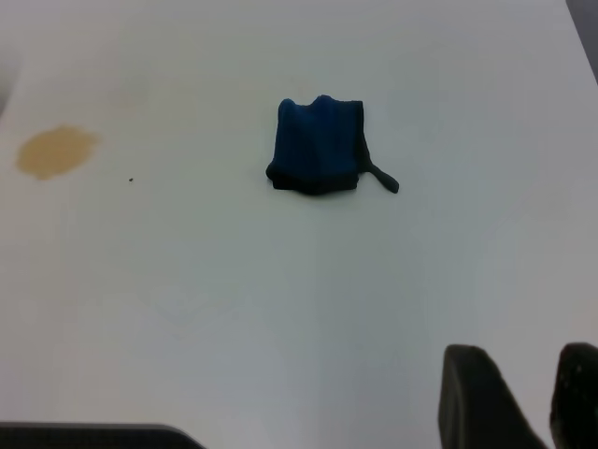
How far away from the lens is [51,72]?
67.2cm

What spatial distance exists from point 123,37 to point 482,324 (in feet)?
1.74

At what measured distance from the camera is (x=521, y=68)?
0.67m

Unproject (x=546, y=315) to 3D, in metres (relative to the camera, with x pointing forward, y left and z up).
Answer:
(0.505, -0.222, -0.076)

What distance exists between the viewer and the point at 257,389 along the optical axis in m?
0.47

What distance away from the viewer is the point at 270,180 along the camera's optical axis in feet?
1.92

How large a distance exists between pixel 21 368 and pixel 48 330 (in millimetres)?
36

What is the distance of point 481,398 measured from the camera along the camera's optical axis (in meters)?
0.10

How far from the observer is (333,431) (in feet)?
1.49

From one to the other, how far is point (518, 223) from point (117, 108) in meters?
0.45

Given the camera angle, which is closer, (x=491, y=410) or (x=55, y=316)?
(x=491, y=410)

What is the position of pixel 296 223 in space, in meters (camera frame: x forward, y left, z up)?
(0.559, -0.003, 0.006)

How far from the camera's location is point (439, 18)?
724 mm

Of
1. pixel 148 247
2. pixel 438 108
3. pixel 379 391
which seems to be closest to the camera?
pixel 379 391

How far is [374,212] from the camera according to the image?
0.56 meters

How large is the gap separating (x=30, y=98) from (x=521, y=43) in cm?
58.2

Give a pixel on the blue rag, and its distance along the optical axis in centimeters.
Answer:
(318, 148), 59.1 centimeters

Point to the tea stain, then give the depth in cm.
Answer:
(55, 152), 60.8 cm

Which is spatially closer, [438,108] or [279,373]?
[279,373]
